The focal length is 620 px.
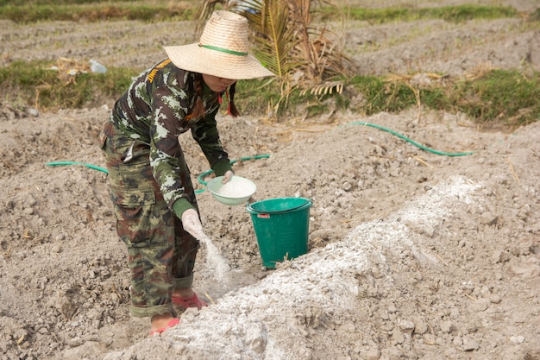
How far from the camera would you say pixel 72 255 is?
143 inches

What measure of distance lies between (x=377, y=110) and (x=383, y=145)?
132cm

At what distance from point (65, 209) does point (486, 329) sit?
2.83 meters

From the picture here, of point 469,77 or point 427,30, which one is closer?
point 469,77

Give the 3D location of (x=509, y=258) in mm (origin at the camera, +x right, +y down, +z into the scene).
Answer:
(1419, 465, 3689)

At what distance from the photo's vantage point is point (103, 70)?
25.8ft

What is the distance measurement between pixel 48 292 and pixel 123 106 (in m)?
1.23

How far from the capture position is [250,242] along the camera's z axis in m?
4.12

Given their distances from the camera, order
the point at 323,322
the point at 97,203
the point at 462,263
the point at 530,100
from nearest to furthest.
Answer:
the point at 323,322
the point at 462,263
the point at 97,203
the point at 530,100

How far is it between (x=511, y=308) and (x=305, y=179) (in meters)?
1.82

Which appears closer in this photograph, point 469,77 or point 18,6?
point 469,77

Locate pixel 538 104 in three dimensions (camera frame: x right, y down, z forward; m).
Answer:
(2.66, -0.75, 6.16)

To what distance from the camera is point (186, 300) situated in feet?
10.3

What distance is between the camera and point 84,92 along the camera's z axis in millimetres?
7281

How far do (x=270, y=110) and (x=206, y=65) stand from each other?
4492 millimetres

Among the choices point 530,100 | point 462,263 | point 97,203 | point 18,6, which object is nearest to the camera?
point 462,263

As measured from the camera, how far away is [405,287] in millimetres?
3283

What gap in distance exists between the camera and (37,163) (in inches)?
205

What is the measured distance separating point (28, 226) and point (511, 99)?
15.5 feet

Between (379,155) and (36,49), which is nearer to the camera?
(379,155)

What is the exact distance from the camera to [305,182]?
181 inches

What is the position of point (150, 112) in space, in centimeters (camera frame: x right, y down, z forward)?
(-50, -28, 261)

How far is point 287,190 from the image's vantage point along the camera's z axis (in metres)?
4.55
